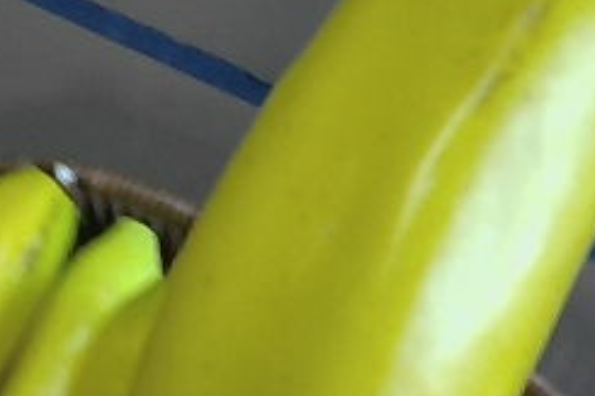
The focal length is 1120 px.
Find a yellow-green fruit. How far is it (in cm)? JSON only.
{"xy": [394, 232], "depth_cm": 14.7}
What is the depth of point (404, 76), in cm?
15.6
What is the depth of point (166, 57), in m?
0.393
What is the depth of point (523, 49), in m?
0.153
